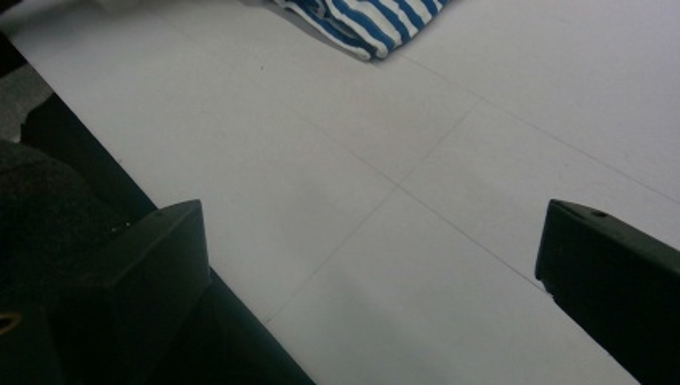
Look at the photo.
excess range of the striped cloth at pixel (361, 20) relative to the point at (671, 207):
6.8 cm
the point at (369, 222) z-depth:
20.3 cm
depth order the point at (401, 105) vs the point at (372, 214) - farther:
the point at (401, 105)
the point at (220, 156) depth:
23.4 cm
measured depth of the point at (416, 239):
19.6 cm
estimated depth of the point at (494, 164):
21.5 cm
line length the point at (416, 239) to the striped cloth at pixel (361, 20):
17.2 cm
